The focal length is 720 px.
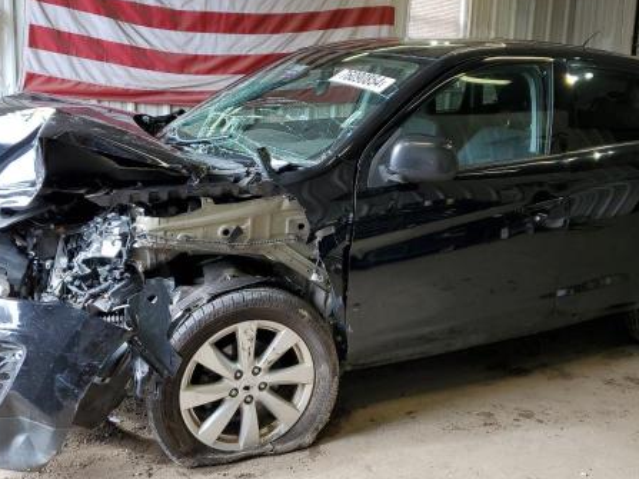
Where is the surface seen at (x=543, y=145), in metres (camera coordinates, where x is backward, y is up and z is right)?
(-3.23, 0.43, 1.02)

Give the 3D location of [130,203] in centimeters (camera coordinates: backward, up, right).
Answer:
(-239, 12, -63)

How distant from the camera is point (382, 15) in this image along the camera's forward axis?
7170 mm

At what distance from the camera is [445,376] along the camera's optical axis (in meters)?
3.60

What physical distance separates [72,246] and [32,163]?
0.32m

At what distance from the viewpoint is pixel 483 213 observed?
2.98 m

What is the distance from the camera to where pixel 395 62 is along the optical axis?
3145mm

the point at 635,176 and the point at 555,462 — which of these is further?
the point at 635,176

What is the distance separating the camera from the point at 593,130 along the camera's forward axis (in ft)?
11.1

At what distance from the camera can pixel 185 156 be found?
271 cm

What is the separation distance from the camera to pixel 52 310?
2291 mm

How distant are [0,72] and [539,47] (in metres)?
4.23

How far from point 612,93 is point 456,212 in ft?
4.06

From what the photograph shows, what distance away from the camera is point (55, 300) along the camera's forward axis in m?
2.39

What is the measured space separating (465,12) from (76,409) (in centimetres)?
715

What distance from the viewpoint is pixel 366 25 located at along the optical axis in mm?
7095

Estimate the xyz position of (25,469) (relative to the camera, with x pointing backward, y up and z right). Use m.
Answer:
(-2.34, -0.73, -0.94)

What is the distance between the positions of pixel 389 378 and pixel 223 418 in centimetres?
115

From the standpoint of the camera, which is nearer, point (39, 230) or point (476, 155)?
point (39, 230)

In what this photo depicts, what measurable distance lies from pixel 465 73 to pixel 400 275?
3.06 ft
